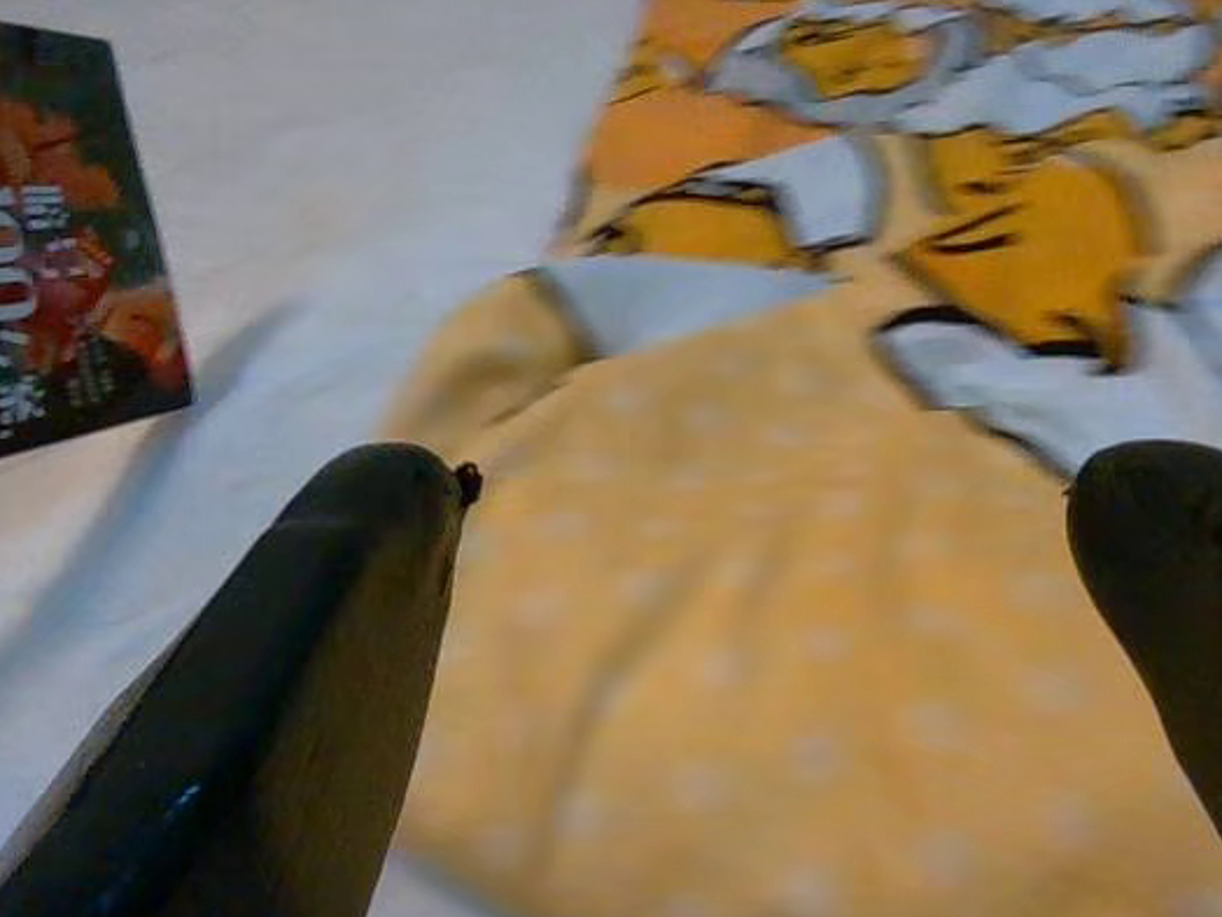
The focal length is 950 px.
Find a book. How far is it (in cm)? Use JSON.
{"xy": [52, 250], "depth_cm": 32.5}
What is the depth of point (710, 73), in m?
0.564
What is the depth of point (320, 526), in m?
0.078
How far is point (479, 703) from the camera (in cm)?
21.7
